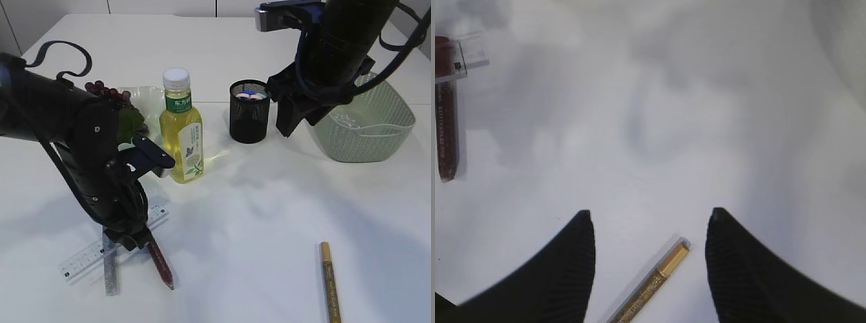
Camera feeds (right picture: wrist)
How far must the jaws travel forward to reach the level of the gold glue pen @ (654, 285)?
approx. 124 millimetres
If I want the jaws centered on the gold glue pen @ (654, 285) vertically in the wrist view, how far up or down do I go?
166 millimetres down
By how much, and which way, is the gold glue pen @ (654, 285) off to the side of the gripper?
7 millimetres to the right
